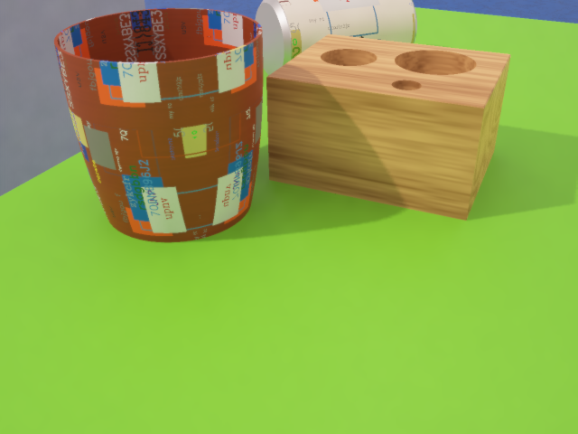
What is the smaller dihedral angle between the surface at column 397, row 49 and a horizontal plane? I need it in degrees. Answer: 1
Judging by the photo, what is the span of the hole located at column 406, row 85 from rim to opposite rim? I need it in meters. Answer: 0.015
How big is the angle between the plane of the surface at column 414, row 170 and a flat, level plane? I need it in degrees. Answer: 90
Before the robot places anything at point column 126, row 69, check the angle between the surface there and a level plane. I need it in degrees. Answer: 90
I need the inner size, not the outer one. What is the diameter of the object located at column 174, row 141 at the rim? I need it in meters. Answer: 0.094
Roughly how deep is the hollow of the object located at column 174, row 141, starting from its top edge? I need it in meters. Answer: 0.087
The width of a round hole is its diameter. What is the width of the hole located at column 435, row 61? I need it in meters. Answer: 0.046
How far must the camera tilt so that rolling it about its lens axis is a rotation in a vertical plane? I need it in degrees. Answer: 31
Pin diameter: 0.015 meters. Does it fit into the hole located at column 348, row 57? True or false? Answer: true
